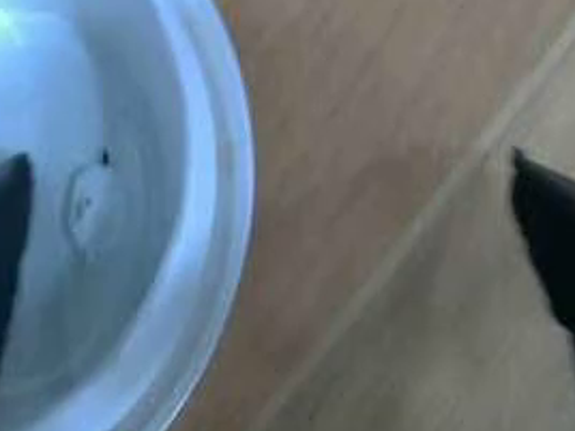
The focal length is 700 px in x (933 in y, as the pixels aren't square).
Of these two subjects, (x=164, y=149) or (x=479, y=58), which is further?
(x=479, y=58)

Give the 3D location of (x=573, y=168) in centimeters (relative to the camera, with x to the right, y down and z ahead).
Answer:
(5.5, -0.7, 14.1)

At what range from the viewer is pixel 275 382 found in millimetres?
122

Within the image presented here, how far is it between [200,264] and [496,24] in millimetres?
75

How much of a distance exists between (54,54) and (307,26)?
50 mm

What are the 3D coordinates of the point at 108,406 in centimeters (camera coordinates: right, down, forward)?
(-2.8, 2.2, 10.5)

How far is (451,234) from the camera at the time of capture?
0.438ft

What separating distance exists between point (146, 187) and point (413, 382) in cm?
5.4

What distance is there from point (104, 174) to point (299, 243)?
0.037 metres

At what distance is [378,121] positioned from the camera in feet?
0.447

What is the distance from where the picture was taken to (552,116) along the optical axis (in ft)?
0.467

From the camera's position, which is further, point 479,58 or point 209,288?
point 479,58

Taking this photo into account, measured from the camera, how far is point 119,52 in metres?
0.123

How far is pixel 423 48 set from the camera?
0.141 metres

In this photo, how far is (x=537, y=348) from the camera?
0.131 metres

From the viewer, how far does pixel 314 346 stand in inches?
4.91

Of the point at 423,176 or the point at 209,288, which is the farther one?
the point at 423,176

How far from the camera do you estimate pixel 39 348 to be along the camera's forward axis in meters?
0.117

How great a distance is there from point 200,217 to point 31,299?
34 millimetres

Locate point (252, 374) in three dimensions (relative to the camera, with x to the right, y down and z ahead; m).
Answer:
(-0.007, 0.021, 0.122)

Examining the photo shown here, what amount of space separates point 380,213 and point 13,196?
6.6cm
